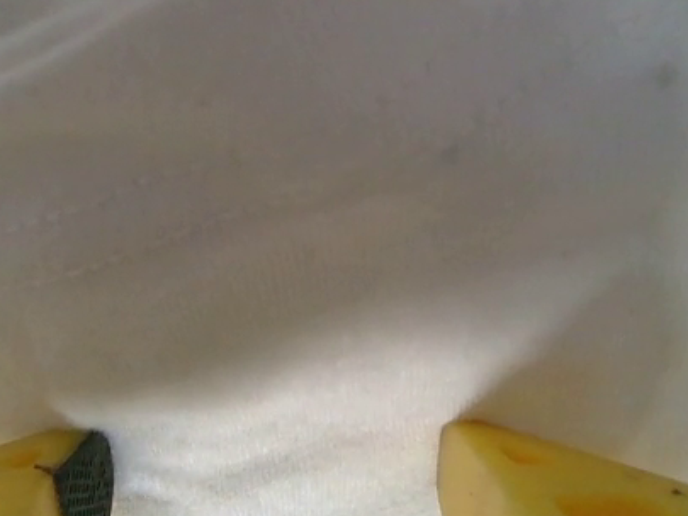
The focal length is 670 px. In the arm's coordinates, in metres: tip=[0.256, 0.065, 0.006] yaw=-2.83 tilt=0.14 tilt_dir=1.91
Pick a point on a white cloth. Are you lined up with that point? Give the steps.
White cloth: at (427, 148)
Spot straight below the gripper: (274, 454)
Error right in the image ≈ 0.015 m
Error up in the image ≈ 0.049 m
Image right, in the arm's axes = (cos(yaw), sin(yaw)) = (cos(-2.83), sin(-2.83)) = (-0.952, -0.307)
Image up, in the arm's axes = (-sin(yaw), cos(yaw)) = (0.307, -0.952)
Move = error right × image right + error up × image up = 0.015 × (-0.952, -0.307) + 0.049 × (0.307, -0.952) = (0.001, -0.051) m
Goal = tip + move = (0.256, 0.065) + (0.001, -0.051) = (0.257, 0.014) m
Distance to move = √(0.001² + (-0.051)²) = 0.051 m
Lined up (within 0.02 m)? 0.051 ≥ 0.02, so no
